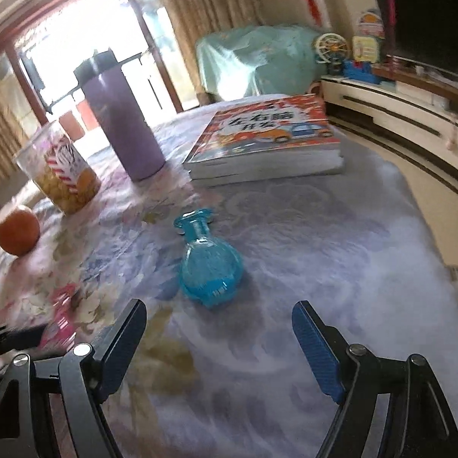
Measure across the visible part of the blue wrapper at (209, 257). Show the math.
True size ≈ 3.9 cm
Edges: (181, 262), (239, 253)
Size in pixels = √((239 - 181)² + (262 - 253)²) = 59 px
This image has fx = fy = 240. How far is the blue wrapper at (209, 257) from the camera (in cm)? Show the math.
Depth = focal length · true size / size in pixels = 240 · 3.9 / 59 = 15.9 cm
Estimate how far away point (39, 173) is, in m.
0.268
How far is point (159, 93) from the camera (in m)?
2.721
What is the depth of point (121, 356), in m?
0.081
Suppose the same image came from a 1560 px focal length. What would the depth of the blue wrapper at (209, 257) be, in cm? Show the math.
Depth = focal length · true size / size in pixels = 1560 · 3.9 / 59 = 103.1 cm
